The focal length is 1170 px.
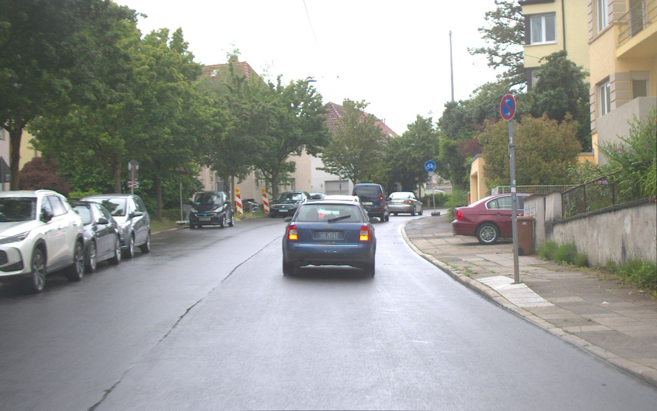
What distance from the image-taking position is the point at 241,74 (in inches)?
2556

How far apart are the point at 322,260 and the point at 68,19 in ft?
22.3

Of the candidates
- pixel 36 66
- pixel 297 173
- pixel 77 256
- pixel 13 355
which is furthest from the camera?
pixel 297 173

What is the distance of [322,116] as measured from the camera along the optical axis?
234 feet

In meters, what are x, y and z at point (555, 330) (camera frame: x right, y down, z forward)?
(2.63, 1.47, 13.47)

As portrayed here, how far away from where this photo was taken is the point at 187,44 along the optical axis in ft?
164

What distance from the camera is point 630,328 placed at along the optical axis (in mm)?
13308

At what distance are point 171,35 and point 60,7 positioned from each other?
90.9ft

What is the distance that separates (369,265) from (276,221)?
154 ft

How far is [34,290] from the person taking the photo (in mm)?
18669

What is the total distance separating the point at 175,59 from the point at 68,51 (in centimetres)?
2028

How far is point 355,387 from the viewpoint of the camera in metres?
9.08

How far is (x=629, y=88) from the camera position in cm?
3576

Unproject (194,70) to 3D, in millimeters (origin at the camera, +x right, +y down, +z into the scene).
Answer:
(-5420, -5349, 48292)

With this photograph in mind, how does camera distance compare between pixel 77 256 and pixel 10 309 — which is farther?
pixel 77 256

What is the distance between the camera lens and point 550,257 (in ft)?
81.9

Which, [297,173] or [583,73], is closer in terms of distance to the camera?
[583,73]

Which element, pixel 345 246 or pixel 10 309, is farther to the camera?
pixel 345 246

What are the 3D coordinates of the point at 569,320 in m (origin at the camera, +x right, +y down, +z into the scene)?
(3.01, 1.45, 14.46)

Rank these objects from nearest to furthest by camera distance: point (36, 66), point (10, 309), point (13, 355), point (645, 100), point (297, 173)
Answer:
point (13, 355), point (10, 309), point (36, 66), point (645, 100), point (297, 173)

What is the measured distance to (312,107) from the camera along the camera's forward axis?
73.8 meters

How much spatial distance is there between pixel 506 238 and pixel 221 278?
1372 cm

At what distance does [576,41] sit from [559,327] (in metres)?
53.5
